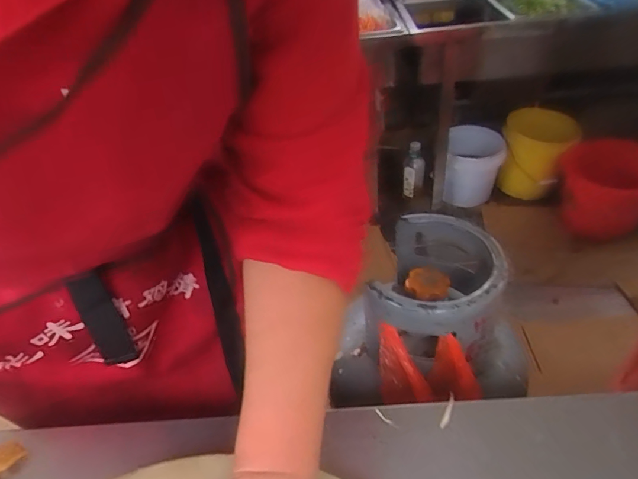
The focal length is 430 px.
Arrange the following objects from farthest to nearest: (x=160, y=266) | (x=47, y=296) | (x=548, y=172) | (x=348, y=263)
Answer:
(x=548, y=172) → (x=160, y=266) → (x=47, y=296) → (x=348, y=263)

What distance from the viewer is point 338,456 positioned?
0.38 m

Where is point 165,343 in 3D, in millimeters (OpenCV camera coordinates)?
(-168, 113, 468)

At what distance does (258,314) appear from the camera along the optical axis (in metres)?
0.33

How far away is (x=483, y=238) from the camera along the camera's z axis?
0.57m

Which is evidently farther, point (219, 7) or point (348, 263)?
point (348, 263)

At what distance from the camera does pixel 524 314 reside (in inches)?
55.10

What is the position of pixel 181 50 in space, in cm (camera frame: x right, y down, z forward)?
(-5.7, -7.9, 18.0)

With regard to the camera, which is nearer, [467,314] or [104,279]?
[104,279]

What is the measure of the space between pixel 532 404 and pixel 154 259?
0.38 m

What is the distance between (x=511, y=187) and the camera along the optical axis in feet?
5.38

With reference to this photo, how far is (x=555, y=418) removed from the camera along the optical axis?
39.1cm

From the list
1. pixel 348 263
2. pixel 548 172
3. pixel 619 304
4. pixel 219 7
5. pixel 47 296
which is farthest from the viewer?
pixel 548 172

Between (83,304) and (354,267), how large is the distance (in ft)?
0.78

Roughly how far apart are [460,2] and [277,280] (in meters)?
1.65

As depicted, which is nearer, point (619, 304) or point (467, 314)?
point (467, 314)

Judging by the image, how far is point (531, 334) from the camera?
138.4 cm

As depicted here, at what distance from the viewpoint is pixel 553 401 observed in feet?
1.31

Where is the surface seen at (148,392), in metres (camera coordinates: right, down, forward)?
(-0.233, 0.210, 0.589)

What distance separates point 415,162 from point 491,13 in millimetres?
562

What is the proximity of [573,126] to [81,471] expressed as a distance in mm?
1684

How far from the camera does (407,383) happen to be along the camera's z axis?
1.761ft

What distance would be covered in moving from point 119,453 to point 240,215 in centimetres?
26.9
